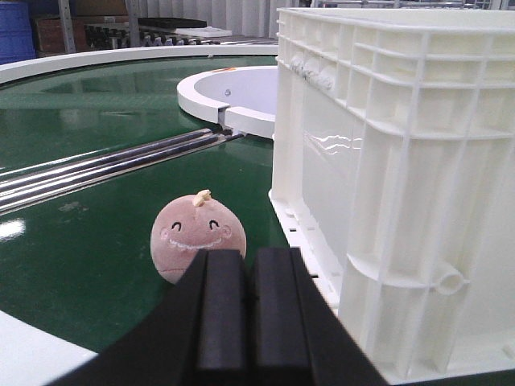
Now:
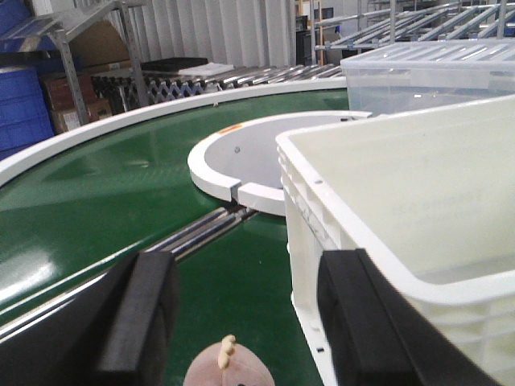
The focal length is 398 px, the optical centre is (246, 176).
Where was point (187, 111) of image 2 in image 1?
[180, 58]
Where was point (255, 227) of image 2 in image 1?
[238, 147]
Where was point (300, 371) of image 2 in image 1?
[270, 247]
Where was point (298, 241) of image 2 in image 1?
[285, 128]
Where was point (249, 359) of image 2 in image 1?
[224, 208]
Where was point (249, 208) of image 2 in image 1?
[234, 132]
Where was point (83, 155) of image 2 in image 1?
[68, 78]
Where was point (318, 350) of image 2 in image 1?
[290, 230]
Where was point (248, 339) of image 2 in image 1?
hidden
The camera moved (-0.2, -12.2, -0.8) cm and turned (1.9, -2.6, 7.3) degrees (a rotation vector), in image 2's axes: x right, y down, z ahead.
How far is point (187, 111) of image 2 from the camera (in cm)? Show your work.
In image 1: (180, 58)
Lens distortion: small
Corrected for the turn = (180, 58) rotated by (-1.9, 2.6, -7.3) degrees = (186, 81)
Parallax in y = 81 − 111 = -30 px
Pixels from centre = 81 − 176 = -95 px
Depth = (focal length × move down − pixels from centre × move ahead) ÷ parallax = (398 × (-12.2) − (-95) × (-0.8)) ÷ (-30) = (-4855.6 − 76) ÷ (-30) = -4931.6 ÷ (-30) = 164.4 cm
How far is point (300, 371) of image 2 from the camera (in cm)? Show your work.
In image 1: (270, 247)
Lens distortion: small
Corrected for the turn = (270, 247) rotated by (-1.9, 2.6, -7.3) degrees = (298, 256)
Parallax in y = 256 − 371 = -115 px
Pixels from centre = 256 − 176 = 80 px
Depth = (focal length × move down − pixels from centre × move ahead) ÷ parallax = (398 × (-12.2) − 80 × (-0.8)) ÷ (-115) = (-4855.6 − (-64)) ÷ (-115) = -4791.6 ÷ (-115) = 41.7 cm
